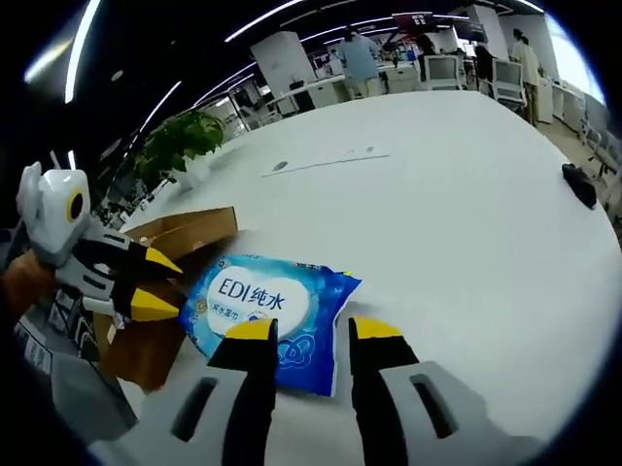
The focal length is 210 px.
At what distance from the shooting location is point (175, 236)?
207mm

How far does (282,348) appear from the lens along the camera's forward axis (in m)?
0.135

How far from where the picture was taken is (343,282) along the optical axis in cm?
15.8

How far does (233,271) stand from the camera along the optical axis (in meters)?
0.199

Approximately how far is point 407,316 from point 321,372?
0.281ft

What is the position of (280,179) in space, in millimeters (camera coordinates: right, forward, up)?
(-66, 417, 105)

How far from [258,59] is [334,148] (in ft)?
19.162

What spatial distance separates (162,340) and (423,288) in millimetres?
300

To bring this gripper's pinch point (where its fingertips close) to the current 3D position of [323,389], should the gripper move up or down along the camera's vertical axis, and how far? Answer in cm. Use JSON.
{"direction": "down", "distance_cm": 4.8}

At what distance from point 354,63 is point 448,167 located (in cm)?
244.8

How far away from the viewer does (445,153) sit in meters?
0.281

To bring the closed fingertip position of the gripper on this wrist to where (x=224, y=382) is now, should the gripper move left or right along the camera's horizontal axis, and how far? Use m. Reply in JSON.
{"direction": "left", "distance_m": 0.041}

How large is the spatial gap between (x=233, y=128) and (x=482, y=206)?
5891 millimetres

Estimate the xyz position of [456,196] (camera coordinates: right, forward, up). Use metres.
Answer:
(0.185, 0.214, 0.042)

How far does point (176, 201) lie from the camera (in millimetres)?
677

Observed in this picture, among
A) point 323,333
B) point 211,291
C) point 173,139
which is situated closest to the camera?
point 323,333

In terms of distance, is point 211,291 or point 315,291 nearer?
point 315,291

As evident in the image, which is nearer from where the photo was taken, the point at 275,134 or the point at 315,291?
the point at 315,291

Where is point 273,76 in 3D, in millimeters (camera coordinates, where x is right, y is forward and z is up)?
(-1028, 4292, 4099)

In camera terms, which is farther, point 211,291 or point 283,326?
point 211,291

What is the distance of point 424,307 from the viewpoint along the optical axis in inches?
5.82

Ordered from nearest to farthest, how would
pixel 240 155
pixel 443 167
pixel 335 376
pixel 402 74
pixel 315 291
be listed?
pixel 335 376 → pixel 315 291 → pixel 443 167 → pixel 240 155 → pixel 402 74

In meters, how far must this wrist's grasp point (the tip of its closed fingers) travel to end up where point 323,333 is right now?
0.020

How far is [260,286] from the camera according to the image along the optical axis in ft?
0.576

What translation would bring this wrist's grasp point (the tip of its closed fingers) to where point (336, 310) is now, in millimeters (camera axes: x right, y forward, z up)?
(7, 13, -4)

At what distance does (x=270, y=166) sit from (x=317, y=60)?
555.0 centimetres

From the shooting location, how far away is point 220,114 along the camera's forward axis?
5.134 m
